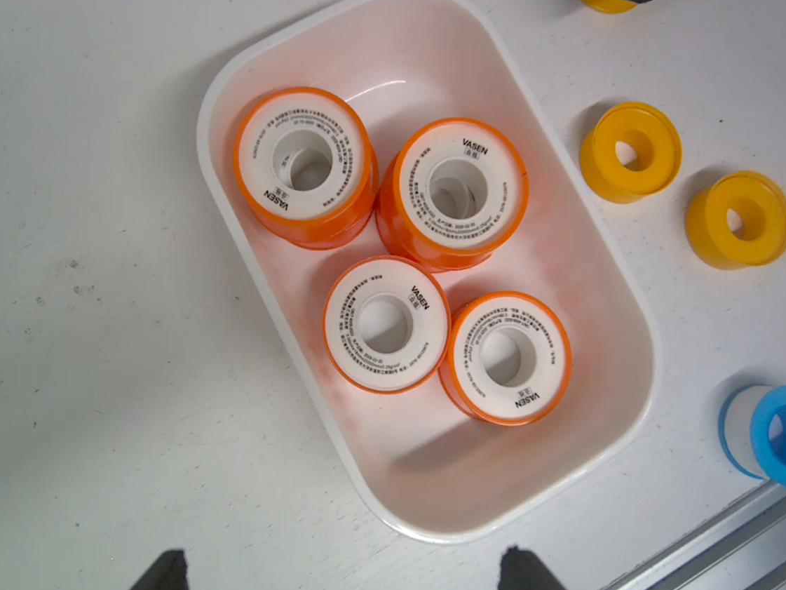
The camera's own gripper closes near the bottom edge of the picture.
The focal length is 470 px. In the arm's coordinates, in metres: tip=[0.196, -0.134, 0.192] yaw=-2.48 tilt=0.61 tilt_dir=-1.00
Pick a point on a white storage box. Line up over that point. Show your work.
White storage box: pixel (615, 302)
Where the gripper would land: (346, 465)
Offset right in the image ≈ 0.138 m
Offset up in the image ≈ 0.073 m
Image right, in the arm's axes = (cos(yaw), sin(yaw)) = (cos(-2.48), sin(-2.48)) = (-0.789, -0.614)
Image up, in the arm's axes = (-sin(yaw), cos(yaw)) = (0.614, -0.789)
Move = offset right · image right + offset up · image up = 0.138 · (-0.789, -0.614) + 0.073 · (0.614, -0.789) = (-0.064, -0.142) m
New position = tip + move = (0.196, -0.134) + (-0.064, -0.142) = (0.132, -0.276) m
Distance to move = √((-0.064)² + (-0.142)²) = 0.156 m
Lined up already (within 0.02 m)? 0.156 ≥ 0.02, so no
